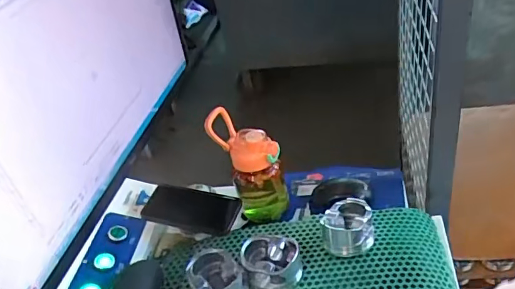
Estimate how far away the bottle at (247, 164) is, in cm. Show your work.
Edge pixels: (221, 106), (274, 222)
Actual size parallel to the image plane ≈ 22.2 cm
Apparent size = √((274 - 221)² + (222 - 106)²) = 128 px
Focal length ≈ 460 px
Distance = focal length × actual size / apparent size = 460 × 22.2 / 128 = 79.8 cm
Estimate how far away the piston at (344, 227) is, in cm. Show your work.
Edge pixels: (347, 198), (347, 257)
Actual size parallel to the image plane ≈ 9.5 cm
Apparent size = 257 - 198 = 59 px
Distance = focal length × actual size / apparent size = 460 × 9.5 / 59 = 74.1 cm
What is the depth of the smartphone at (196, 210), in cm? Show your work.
Edge pixels: (147, 202), (236, 220)
Actual size parallel to the image plane ≈ 15.8 cm
Apparent size = √((236 - 147)² + (220 - 202)²) = 91 px
Distance = focal length × actual size / apparent size = 460 × 15.8 / 91 = 79.9 cm
